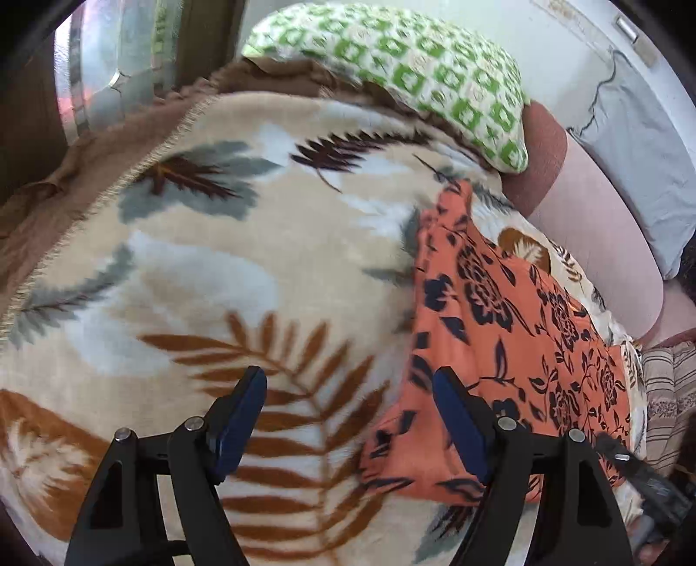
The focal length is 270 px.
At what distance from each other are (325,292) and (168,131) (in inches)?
9.57

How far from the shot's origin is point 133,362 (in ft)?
0.369

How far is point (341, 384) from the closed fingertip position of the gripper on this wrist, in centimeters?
2.5

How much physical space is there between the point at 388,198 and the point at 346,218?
0.196ft

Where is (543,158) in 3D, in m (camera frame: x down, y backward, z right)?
(-0.268, -0.351, 0.375)

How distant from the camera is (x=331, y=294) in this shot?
17.7 cm

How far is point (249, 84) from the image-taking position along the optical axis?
0.236 m

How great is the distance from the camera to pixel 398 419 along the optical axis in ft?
0.407

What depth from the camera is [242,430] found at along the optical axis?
79mm

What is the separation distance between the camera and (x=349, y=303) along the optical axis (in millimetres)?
179

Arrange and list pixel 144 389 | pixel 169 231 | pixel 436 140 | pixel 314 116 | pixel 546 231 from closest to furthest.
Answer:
pixel 144 389
pixel 169 231
pixel 314 116
pixel 436 140
pixel 546 231

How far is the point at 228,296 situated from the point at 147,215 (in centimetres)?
10.5

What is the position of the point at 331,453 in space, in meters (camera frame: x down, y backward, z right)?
(0.083, -0.127, -0.008)

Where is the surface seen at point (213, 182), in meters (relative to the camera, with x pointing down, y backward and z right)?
(-0.101, -0.194, -0.115)

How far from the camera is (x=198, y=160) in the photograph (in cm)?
20.1

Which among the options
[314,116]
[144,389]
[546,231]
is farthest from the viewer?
[546,231]

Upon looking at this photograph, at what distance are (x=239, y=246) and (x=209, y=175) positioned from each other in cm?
9.0

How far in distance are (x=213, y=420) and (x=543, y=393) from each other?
0.232 meters

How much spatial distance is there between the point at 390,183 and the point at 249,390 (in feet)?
0.806

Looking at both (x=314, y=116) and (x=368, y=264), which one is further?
(x=314, y=116)

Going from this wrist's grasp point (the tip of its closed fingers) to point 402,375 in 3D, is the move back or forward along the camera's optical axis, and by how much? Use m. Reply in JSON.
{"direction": "forward", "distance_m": 0.038}

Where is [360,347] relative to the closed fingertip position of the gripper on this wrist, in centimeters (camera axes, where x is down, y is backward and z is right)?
(-0.4, -3.6, 0.9)

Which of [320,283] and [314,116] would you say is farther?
[314,116]

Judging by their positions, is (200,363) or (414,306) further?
(414,306)

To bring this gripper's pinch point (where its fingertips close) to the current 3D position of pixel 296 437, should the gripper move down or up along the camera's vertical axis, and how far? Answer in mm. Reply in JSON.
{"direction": "down", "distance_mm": 39}

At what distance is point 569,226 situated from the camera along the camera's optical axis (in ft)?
1.277

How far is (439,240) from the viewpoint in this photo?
186 millimetres
